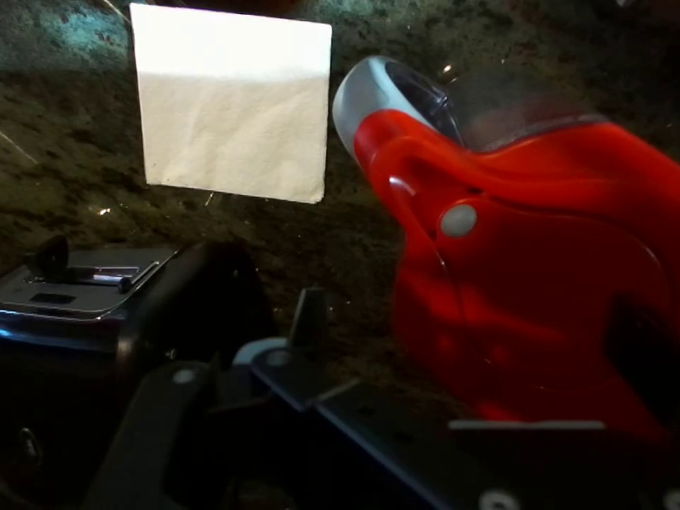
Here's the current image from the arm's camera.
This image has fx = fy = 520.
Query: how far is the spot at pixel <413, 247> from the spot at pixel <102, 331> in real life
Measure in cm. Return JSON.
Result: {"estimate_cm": 25.2}
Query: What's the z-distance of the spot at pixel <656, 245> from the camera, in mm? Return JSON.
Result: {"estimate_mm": 188}
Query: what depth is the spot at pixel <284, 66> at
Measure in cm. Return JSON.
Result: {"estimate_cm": 42.3}
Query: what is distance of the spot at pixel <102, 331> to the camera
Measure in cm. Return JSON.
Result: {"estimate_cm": 36.6}
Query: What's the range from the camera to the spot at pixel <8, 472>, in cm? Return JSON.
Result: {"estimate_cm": 44.5}
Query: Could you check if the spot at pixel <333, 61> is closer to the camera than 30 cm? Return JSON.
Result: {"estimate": false}
